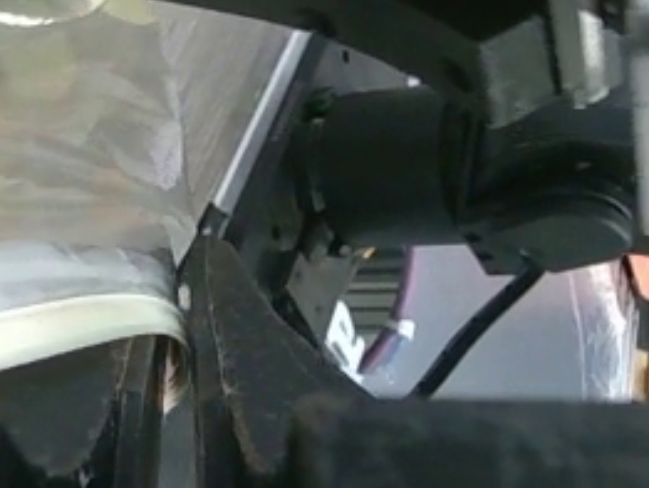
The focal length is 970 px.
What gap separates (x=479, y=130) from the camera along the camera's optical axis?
1.133 feet

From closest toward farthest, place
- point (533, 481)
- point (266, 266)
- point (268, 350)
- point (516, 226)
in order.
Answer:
point (533, 481) < point (268, 350) < point (516, 226) < point (266, 266)

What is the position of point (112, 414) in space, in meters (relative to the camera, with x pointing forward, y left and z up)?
(0.080, 0.018, -0.014)

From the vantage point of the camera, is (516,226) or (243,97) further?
(243,97)

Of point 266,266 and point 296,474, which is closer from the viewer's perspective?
point 296,474

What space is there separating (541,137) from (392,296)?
15.7 cm

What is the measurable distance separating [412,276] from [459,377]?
0.082m

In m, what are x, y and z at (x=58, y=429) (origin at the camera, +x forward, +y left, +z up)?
(0.074, 0.020, -0.014)

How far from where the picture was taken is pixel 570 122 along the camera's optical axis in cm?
32.3

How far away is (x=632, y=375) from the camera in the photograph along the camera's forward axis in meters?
0.929

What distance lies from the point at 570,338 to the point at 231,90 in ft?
1.513

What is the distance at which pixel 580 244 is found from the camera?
12.95 inches

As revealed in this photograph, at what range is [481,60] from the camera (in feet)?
0.507

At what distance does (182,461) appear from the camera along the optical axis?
321mm

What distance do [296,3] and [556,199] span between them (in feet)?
0.549

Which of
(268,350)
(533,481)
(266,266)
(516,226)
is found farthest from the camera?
(266,266)

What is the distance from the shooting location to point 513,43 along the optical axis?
0.155m

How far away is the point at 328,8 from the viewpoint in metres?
0.173

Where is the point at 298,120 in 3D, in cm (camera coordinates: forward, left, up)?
(38.1, 1.1, 4.9)

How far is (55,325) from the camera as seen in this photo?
0.101 metres

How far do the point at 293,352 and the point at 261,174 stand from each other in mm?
269

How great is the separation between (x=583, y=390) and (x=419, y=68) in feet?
2.083

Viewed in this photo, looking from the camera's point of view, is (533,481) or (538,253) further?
(538,253)
